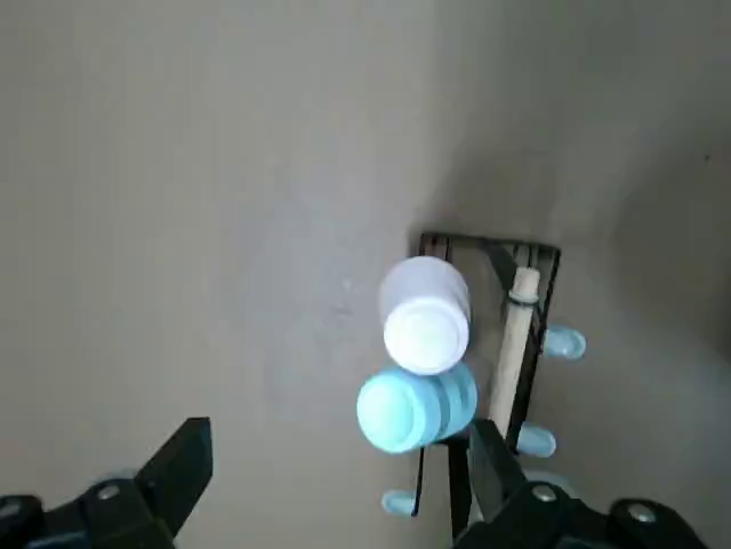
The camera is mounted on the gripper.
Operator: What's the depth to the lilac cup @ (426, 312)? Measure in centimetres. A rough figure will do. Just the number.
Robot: 28
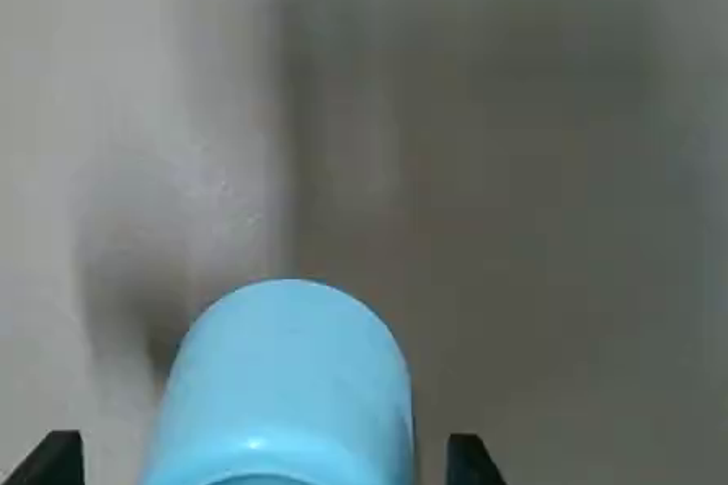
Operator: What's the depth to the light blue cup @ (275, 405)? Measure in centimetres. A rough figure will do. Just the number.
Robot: 12
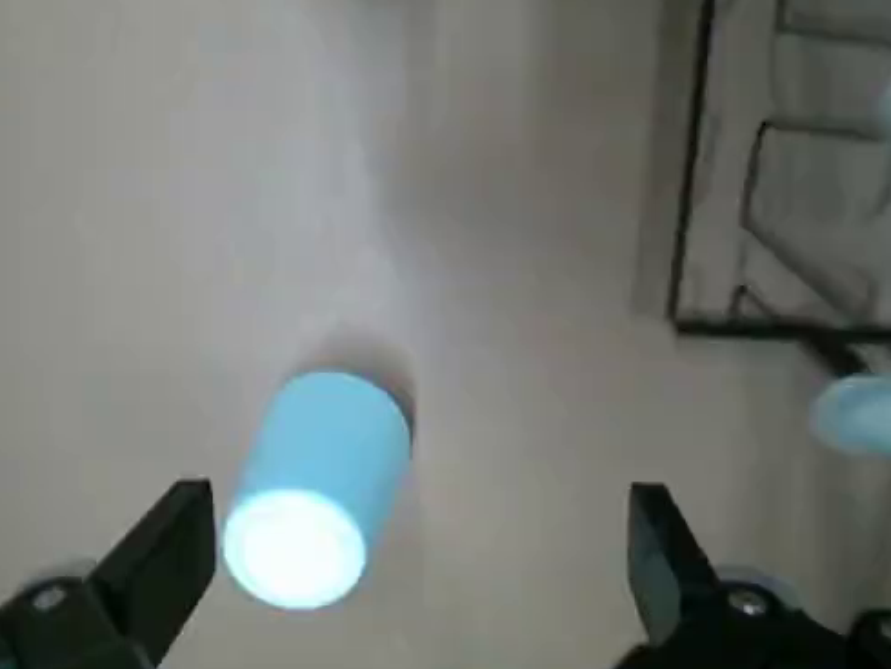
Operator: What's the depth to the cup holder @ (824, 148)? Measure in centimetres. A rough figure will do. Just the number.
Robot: 30
